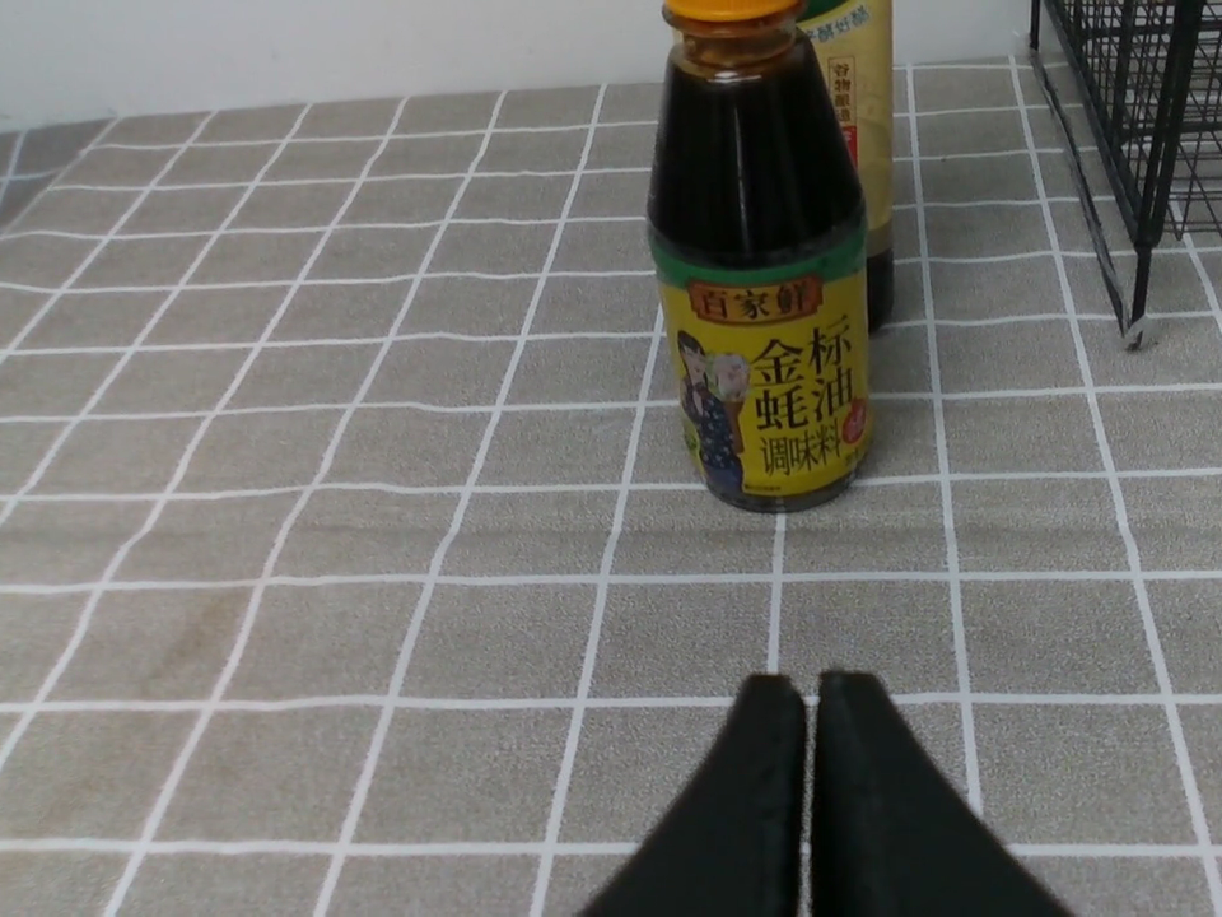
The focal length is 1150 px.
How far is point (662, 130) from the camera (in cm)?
26.5
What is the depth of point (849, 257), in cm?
28.0
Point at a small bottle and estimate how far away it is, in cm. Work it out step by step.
Pixel: (758, 214)
Edges: (654, 257), (865, 252)
Size in the image = √((865 - 654)² + (257 - 252)²) = 211 px
Physical size ≈ 5.2 cm
Depth = focal length × physical size / size in the image = 1150 × 5.2 / 211 = 28.3 cm
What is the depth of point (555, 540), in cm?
31.9
